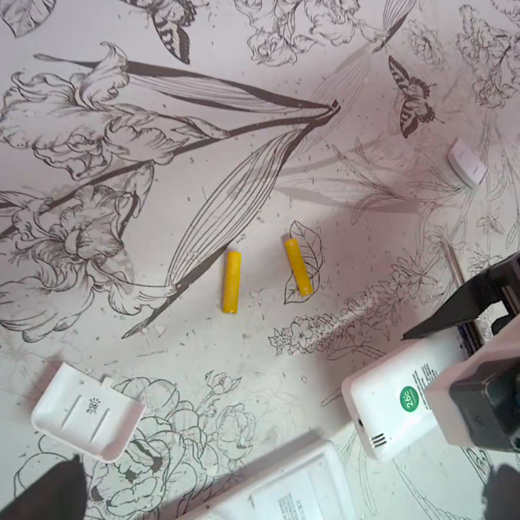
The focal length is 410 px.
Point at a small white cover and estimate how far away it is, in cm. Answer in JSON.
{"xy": [84, 413], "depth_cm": 24.6}
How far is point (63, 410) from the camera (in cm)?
24.2
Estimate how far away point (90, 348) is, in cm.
25.7
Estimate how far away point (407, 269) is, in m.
0.38
